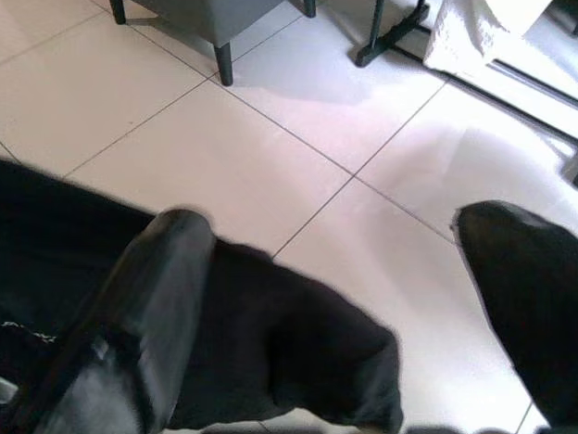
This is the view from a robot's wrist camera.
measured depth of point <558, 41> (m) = 1.04
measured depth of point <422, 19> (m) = 1.08
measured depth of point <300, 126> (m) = 0.95
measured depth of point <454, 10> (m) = 0.75
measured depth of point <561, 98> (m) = 0.93
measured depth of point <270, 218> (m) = 0.84
